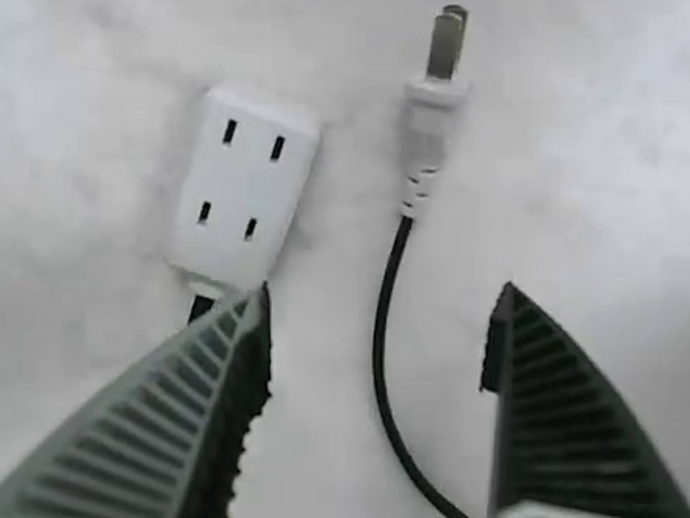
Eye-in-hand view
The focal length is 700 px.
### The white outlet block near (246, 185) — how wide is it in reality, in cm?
2.9

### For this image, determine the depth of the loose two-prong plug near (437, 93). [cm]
18.4

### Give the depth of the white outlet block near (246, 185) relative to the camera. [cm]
17.6

